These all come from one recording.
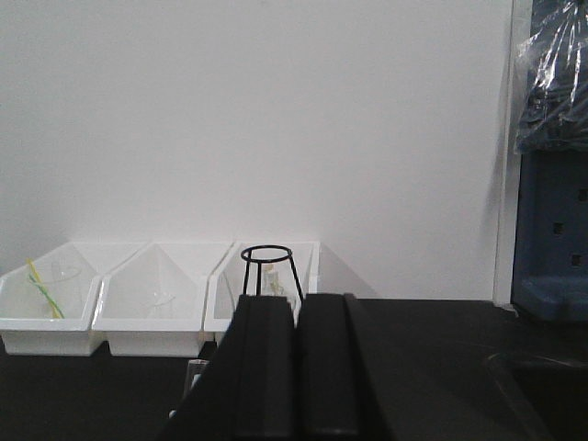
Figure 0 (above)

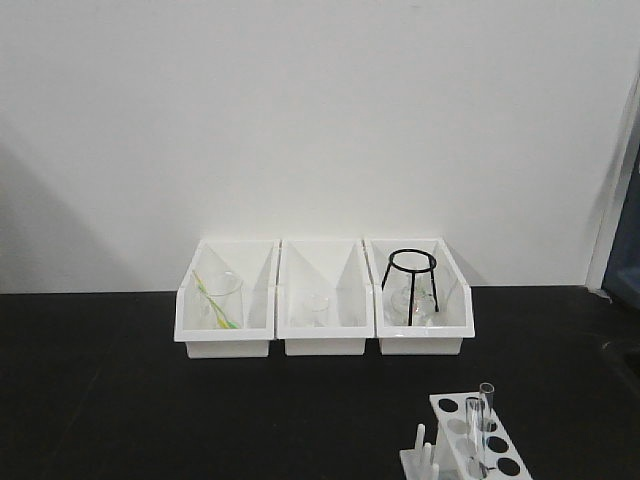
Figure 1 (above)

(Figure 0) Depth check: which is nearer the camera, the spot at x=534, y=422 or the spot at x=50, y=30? the spot at x=534, y=422
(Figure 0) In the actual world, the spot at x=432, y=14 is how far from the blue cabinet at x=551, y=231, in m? 0.403 meters
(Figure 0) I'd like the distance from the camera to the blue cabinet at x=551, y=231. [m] 0.756 meters
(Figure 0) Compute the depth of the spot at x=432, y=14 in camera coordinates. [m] 0.731 meters
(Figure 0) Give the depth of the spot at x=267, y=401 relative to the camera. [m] 0.075 meters
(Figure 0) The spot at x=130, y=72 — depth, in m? 0.784 meters
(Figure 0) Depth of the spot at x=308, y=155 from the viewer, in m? 0.790 meters
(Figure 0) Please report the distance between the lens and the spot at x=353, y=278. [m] 0.832 meters
